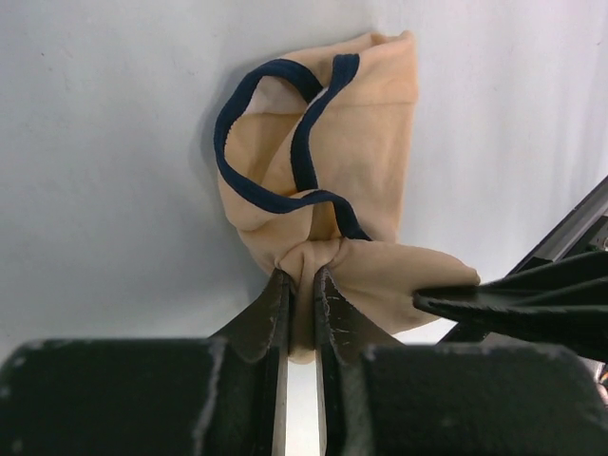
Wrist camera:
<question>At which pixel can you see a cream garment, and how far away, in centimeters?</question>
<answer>(360, 142), 15.4 centimeters</answer>
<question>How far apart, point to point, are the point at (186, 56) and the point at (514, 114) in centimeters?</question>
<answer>24.1 centimeters.</answer>
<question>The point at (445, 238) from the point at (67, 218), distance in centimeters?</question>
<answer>20.5 centimeters.</answer>
